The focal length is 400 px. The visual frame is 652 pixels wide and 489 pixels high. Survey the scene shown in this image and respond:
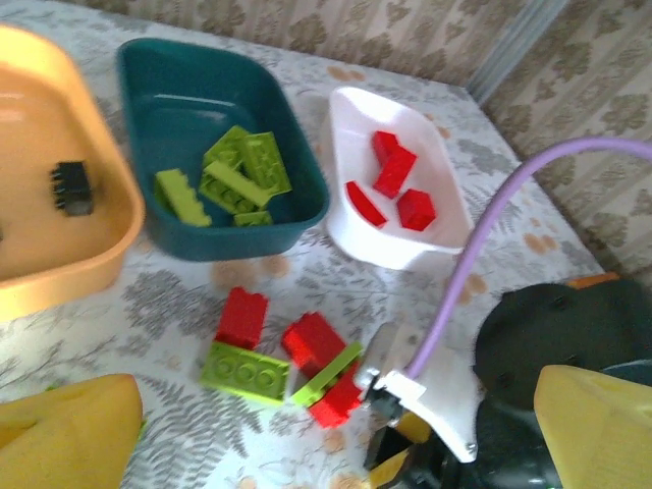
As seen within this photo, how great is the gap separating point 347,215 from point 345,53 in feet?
1.447

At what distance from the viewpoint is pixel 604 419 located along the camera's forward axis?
7.1cm

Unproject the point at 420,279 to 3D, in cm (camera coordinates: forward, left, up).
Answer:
(45.1, -10.3, -3.9)

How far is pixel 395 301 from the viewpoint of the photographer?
0.417 metres

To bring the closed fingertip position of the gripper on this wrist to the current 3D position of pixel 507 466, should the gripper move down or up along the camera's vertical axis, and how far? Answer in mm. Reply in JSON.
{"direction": "down", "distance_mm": 82}

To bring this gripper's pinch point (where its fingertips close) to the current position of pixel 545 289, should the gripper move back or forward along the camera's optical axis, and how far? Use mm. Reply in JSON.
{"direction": "forward", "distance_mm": 74}

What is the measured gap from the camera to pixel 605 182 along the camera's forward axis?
0.682 meters

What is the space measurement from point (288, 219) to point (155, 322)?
0.544ft

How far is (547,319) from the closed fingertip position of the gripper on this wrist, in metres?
0.109

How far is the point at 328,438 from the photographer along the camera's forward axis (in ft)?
1.004

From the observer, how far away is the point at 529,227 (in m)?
0.621

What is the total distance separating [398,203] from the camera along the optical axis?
498 millimetres

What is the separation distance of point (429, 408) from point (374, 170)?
0.361 metres

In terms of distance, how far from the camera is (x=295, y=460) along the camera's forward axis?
0.941 ft

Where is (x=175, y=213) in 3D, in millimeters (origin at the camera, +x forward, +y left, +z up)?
(330, 128, 26)

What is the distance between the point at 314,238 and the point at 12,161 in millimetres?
270

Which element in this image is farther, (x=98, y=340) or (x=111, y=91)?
(x=111, y=91)

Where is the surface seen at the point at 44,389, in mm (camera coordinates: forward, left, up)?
(249, 181, -92)

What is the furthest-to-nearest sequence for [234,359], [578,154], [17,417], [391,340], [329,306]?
[578,154] → [329,306] → [234,359] → [391,340] → [17,417]

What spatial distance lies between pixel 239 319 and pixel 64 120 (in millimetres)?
250

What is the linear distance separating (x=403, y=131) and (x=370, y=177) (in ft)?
0.316

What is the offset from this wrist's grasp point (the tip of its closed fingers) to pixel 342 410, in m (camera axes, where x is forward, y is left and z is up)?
(0.198, -0.008, -0.087)

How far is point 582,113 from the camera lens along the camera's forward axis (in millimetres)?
706

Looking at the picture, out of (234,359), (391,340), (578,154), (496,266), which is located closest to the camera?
(391,340)

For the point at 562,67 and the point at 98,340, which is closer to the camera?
the point at 98,340

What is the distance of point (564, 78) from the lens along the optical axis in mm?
726

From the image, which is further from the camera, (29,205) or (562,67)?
(562,67)
